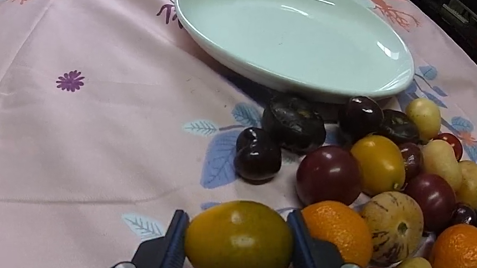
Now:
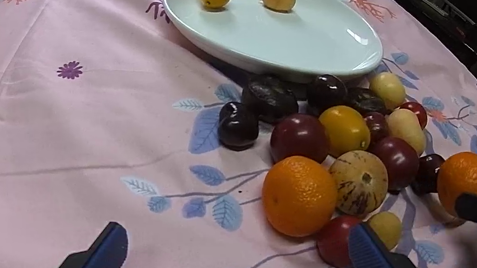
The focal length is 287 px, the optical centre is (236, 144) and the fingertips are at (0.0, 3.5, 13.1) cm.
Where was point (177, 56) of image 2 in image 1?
[190, 67]
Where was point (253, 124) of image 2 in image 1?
[276, 155]
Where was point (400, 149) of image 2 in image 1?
[437, 188]
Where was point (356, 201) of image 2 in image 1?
[388, 253]
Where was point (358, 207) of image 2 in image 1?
[388, 259]
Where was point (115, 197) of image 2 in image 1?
[114, 238]
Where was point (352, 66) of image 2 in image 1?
[383, 84]
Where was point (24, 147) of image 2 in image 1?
[17, 170]
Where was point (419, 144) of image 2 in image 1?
[454, 179]
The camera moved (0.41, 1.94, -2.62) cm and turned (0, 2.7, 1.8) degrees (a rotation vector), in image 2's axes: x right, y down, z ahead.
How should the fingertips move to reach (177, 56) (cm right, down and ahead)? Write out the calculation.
Match in image 1: (190, 67)
Lens distortion: too large to triangulate
Estimated depth ≈ 25.0 cm
Right of the camera ≈ -5.4 cm
Down from the camera ≈ -8.1 cm
Offset = (right, down, depth) − fingertips = (-5.4, -8.1, 25.0) − (0.0, 3.5, 13.1) = (-5.4, -11.6, 11.9) cm
Between the fingers? no
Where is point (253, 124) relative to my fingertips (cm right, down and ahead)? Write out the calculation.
Match in image 1: (276, 155)
Lens distortion: small
Corrected for the turn = (276, 155) rotated by (0, -2.7, -1.8) degrees = (263, 154)
Disparity in y = 154 − 124 = 30 px
Pixels from centre = 154 − 144 = 10 px
Depth = (focal length × move down − pixels from centre × move ahead) / disparity = (287 × 1.94 − 10 × (-2.62)) / 30 = (556.78 − (-26.2)) / 30 = 582.98 / 30 = 19.4 cm
Right of the camera = (x − centre x) × depth / focal length = (253 − 236) × 19.4 / 287 = 1.1 cm
Down from the camera = (y − centre y) × depth / focal length = (124 − 144) × 19.4 / 287 = -1.4 cm
Offset = (right, down, depth) − fingertips = (1.1, -1.4, 19.4) − (0.0, 3.5, 13.1) = (1.1, -4.9, 6.3) cm
Between the fingers? no
